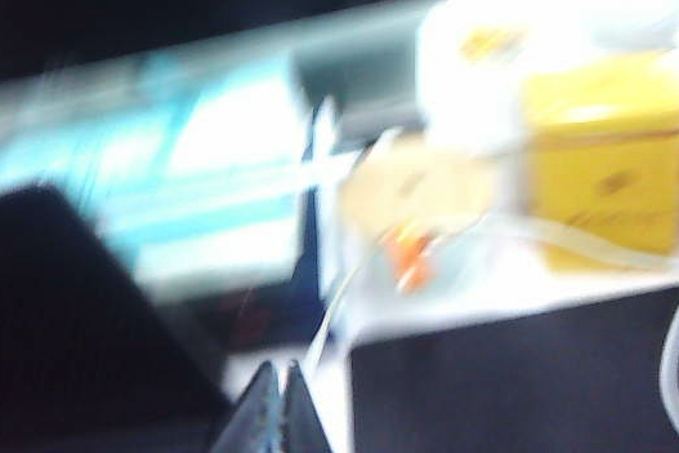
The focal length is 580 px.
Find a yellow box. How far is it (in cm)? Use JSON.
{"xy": [606, 120], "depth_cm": 32.3}
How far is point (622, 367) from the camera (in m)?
0.339
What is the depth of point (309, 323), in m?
0.382
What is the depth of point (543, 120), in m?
0.336
